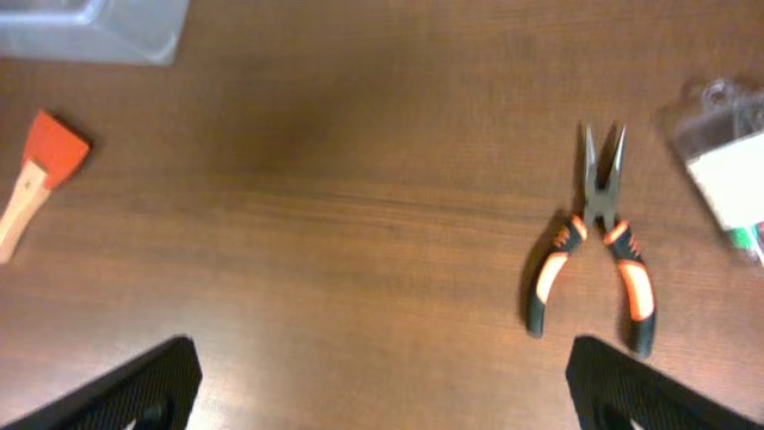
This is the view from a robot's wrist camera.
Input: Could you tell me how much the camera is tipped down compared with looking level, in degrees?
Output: 73°.
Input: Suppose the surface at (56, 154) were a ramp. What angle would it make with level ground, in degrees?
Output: 1°.
